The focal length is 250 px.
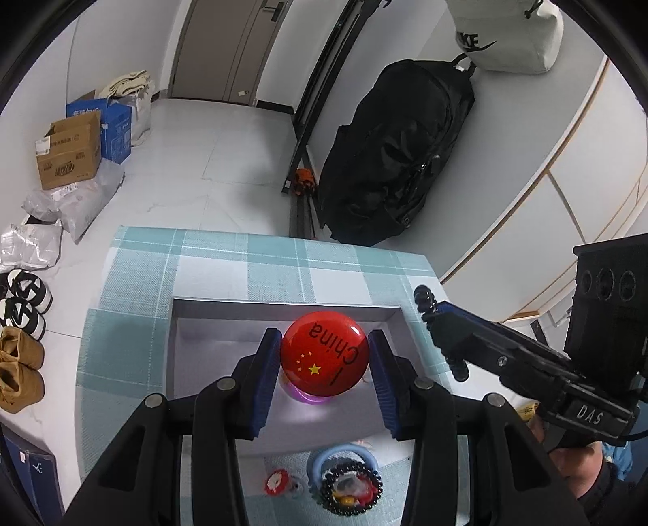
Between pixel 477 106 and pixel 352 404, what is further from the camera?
pixel 477 106

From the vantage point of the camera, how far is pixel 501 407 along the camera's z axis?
0.057 metres

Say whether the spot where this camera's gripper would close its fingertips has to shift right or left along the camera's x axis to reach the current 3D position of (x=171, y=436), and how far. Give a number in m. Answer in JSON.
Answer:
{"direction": "left", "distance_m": 0.049}

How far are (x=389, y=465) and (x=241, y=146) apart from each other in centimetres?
154.8

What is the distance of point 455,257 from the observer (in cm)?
42.6

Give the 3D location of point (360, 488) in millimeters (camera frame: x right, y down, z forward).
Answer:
(27, 156, 133)

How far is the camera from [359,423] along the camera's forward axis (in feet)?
0.611

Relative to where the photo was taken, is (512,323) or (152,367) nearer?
(152,367)

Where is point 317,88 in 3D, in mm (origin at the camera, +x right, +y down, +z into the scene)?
(-41, -1363, 1443)

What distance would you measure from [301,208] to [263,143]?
0.722m

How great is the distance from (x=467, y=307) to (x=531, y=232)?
1.053 feet

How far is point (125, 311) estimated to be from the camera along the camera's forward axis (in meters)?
0.166

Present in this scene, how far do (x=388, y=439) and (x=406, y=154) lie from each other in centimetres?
41.7

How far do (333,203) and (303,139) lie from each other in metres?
0.552

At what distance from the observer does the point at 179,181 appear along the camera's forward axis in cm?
90.4

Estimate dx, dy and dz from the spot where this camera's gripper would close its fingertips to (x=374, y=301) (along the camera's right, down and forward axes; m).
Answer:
(0.060, -0.005, 0.158)

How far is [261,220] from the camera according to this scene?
94.1 centimetres

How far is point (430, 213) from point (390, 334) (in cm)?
37.1

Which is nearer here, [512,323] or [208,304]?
[208,304]

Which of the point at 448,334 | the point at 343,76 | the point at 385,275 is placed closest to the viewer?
the point at 448,334

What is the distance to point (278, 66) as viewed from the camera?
5.157 ft

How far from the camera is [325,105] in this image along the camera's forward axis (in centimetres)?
109.7

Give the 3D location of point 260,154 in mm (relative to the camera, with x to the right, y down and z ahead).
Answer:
(-360, -699, 1281)

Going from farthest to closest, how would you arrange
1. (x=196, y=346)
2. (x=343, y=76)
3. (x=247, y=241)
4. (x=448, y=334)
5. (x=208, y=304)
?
(x=343, y=76)
(x=247, y=241)
(x=196, y=346)
(x=208, y=304)
(x=448, y=334)

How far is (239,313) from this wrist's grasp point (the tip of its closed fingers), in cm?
6.8

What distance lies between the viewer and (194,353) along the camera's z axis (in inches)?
6.88

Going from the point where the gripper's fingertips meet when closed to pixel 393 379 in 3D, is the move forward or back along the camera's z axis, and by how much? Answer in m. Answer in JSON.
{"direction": "back", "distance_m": 0.051}
